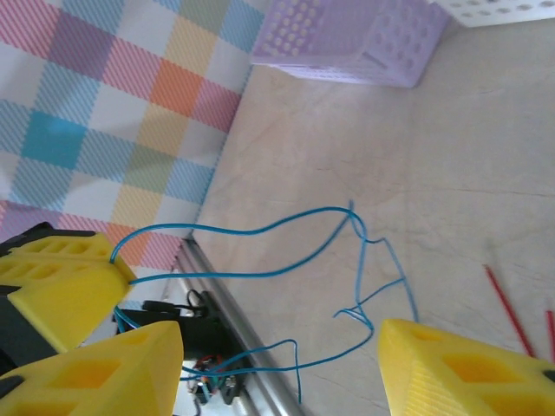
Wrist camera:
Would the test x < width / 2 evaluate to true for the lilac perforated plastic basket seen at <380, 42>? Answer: No.
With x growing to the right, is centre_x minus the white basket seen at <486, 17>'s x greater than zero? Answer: No.
